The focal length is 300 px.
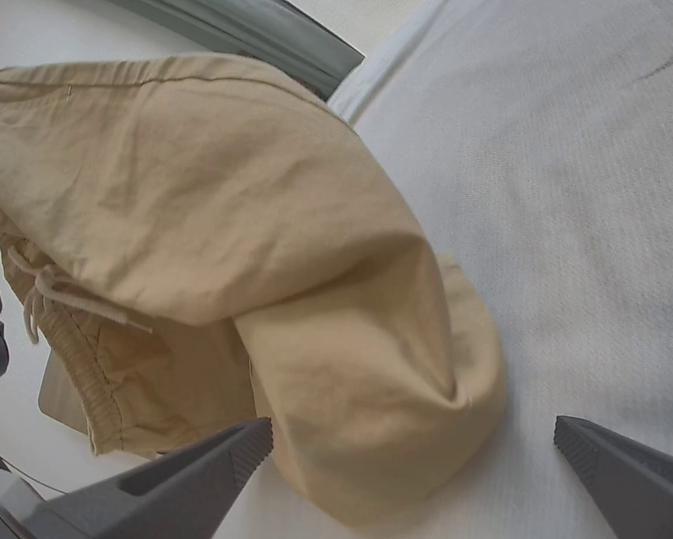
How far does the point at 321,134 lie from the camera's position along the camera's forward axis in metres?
0.094

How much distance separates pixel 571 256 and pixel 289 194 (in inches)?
4.09

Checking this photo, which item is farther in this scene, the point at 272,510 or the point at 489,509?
the point at 272,510

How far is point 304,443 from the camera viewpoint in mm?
91

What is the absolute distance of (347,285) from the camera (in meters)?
0.093

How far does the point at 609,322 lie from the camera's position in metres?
0.071

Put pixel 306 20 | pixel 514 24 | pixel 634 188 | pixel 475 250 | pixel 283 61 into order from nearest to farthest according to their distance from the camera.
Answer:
pixel 634 188
pixel 475 250
pixel 514 24
pixel 306 20
pixel 283 61

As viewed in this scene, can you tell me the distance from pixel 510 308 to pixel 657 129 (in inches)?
3.84

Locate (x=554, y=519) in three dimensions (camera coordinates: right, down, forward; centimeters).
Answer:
(6.3, 8.0, 6.2)

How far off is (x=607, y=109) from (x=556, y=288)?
90 millimetres

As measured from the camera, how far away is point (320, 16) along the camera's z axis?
1.072 metres

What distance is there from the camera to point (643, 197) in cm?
7.1

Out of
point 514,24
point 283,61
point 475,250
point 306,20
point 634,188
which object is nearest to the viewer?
point 634,188

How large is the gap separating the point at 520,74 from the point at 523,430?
219mm

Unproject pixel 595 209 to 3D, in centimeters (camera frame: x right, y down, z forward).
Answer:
(9.8, -2.4, 8.8)

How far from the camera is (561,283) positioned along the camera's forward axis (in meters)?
0.094

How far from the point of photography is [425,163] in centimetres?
23.5

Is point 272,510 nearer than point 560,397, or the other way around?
point 560,397

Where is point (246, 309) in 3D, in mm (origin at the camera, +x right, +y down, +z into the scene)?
(-30, 13, 101)

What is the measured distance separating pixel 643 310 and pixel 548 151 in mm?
93

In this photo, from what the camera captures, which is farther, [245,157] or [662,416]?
[245,157]

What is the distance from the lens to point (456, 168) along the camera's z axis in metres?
0.190

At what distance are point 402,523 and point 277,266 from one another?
0.128 m
